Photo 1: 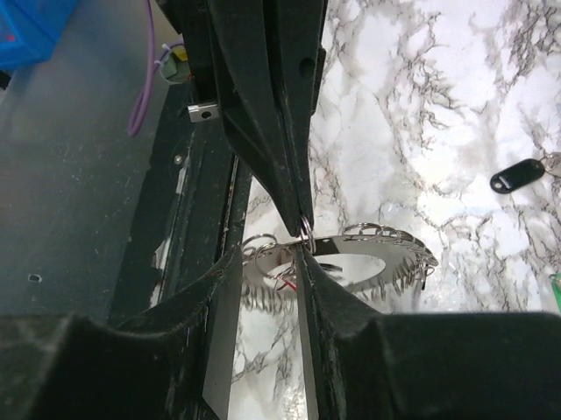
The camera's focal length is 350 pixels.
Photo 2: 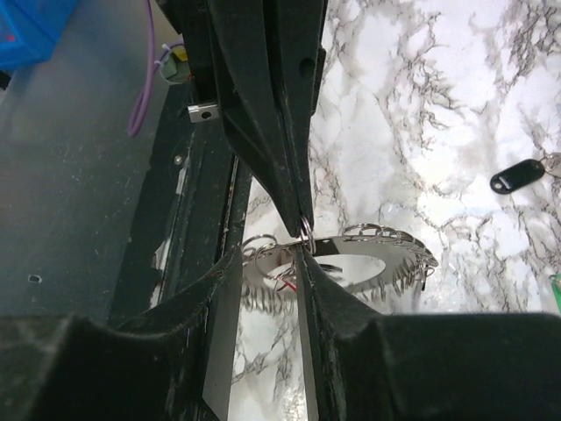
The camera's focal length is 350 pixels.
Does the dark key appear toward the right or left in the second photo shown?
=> right
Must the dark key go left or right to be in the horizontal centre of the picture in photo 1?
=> left
